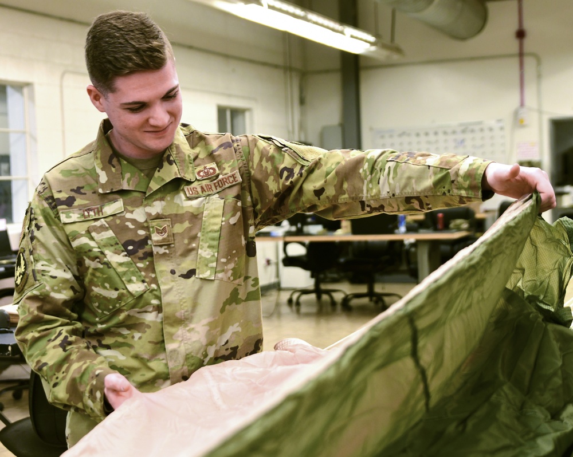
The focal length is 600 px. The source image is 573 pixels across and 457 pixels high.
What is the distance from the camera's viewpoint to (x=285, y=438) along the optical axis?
1.52 ft

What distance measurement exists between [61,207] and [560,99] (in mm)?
8310

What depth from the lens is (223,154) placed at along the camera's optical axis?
138 centimetres

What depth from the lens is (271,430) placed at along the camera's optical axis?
0.45m

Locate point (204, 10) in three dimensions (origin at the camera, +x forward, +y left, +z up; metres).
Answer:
(7.23, 0.99, 2.62)

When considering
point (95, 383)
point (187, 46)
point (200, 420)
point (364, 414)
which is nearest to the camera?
point (364, 414)

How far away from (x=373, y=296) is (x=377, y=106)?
381cm

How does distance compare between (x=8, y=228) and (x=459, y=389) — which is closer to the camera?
(x=459, y=389)

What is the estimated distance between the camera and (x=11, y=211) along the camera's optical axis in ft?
18.1

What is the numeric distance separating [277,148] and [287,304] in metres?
5.41

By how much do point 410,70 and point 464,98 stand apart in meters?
0.89

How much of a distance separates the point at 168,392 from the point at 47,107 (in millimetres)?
5108

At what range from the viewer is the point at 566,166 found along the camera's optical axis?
8.16 meters

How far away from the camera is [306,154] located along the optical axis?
138 centimetres

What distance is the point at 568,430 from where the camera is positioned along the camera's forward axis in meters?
0.91

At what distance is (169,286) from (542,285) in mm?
768

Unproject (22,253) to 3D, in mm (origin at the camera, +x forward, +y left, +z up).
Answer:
(1250, 549, -52)

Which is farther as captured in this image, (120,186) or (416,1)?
(416,1)

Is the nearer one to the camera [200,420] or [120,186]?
[200,420]

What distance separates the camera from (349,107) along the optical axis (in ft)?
29.5

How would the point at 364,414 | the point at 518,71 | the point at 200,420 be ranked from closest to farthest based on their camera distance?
the point at 364,414
the point at 200,420
the point at 518,71

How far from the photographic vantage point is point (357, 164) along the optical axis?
4.29ft

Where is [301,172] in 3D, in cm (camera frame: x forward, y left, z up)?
(134, -3, 12)
